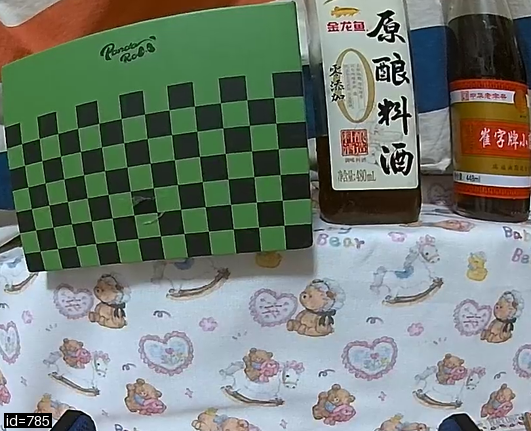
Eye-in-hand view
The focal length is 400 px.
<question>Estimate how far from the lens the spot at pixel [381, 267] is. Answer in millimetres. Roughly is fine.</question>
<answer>234 millimeters</answer>
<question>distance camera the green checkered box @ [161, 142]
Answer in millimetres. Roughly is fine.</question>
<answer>203 millimeters</answer>
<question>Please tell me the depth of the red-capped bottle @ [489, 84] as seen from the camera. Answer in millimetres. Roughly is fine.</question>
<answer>243 millimeters</answer>
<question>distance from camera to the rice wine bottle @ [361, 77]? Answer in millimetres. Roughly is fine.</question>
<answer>245 millimeters</answer>
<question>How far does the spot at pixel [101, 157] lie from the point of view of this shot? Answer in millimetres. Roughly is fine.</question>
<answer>205 millimeters</answer>
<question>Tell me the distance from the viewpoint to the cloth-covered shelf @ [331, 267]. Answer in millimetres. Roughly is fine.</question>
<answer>235 millimeters</answer>
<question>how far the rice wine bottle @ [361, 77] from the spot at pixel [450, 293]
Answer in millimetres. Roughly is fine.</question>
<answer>148 millimeters</answer>
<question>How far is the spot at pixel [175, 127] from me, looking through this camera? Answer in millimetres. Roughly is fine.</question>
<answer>201 millimeters</answer>
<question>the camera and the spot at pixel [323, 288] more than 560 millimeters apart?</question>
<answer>no</answer>
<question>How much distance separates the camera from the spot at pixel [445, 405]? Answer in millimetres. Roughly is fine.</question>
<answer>246 millimeters</answer>
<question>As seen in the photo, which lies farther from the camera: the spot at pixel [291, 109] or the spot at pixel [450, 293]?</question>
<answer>the spot at pixel [450, 293]</answer>
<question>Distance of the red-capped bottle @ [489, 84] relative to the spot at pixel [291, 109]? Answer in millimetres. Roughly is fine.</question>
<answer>155 millimeters</answer>
